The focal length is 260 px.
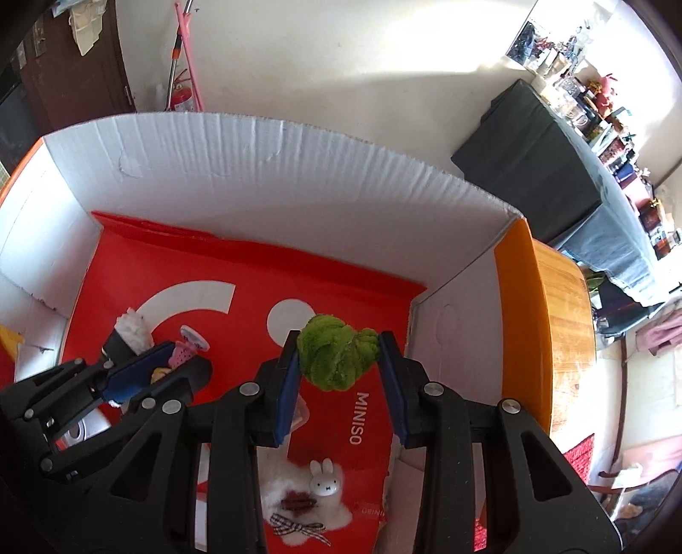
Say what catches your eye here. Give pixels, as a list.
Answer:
- fuzzy green ball (337, 358)
- white fluffy bunny clip (311, 499)
- wooden table (563, 324)

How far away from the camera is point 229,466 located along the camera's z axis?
4.5 centimetres

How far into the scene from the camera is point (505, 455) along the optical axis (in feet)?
0.169

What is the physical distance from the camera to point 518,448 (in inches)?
1.99
